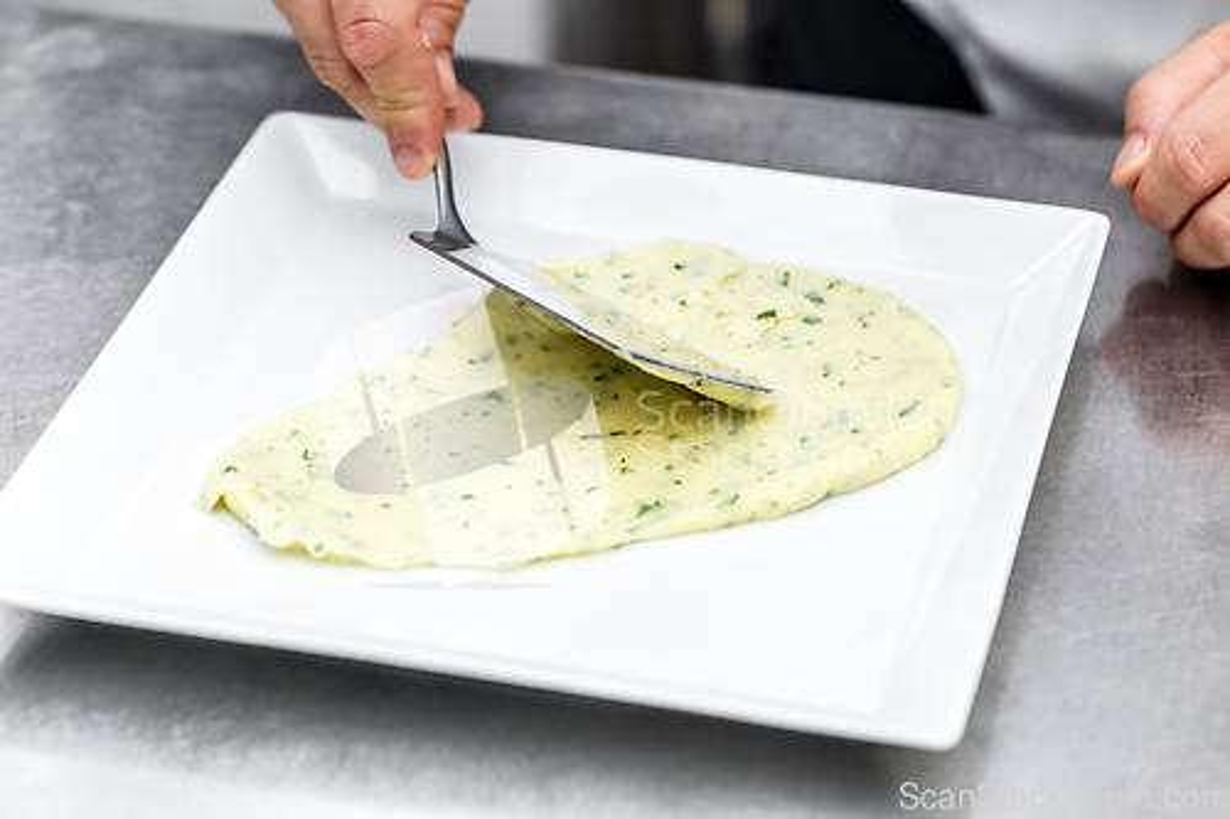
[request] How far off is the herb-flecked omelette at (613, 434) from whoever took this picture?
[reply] 49.0 cm or so.
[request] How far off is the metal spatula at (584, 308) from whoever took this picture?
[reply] 49.9 cm or so.
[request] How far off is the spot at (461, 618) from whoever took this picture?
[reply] 43.9 cm or so.
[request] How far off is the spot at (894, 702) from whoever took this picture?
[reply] 41.6 cm or so.
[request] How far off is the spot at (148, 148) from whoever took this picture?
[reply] 64.0 cm or so.
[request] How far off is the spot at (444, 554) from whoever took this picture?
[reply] 45.2 cm or so.
